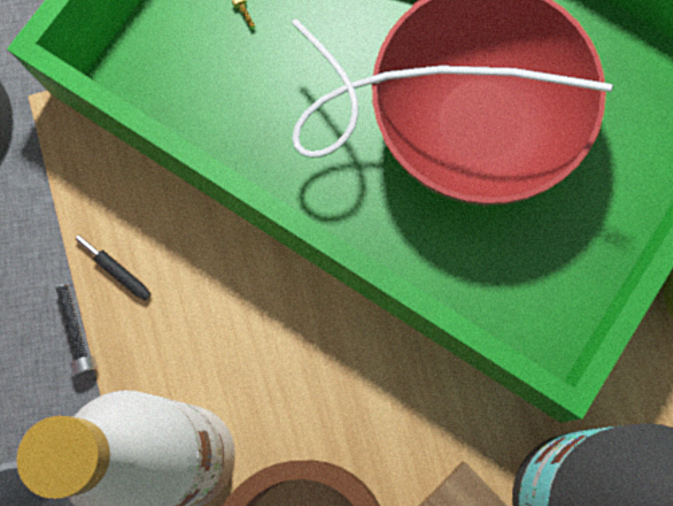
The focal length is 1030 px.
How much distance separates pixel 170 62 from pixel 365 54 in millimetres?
125

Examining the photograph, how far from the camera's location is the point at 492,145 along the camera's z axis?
0.637 meters

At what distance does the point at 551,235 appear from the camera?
627 mm

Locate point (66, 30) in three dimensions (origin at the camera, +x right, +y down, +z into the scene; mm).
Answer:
(-159, -131, 615)

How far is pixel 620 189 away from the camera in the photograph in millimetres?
630

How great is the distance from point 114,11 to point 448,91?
216 mm

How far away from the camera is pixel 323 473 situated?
0.564 metres

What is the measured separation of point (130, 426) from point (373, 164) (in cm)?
25.7

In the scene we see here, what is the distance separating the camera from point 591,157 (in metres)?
0.635

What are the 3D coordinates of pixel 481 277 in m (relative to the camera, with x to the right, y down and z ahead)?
(0.089, 0.015, 0.625)

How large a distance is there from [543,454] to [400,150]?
195 mm

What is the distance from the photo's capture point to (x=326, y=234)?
0.562 m

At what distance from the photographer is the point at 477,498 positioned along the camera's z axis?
22.17 inches

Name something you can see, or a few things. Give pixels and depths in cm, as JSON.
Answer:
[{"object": "plug", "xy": [117, 270], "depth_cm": 63.4}, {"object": "bottle", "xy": [129, 457], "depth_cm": 43.4}]

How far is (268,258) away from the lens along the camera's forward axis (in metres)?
0.639
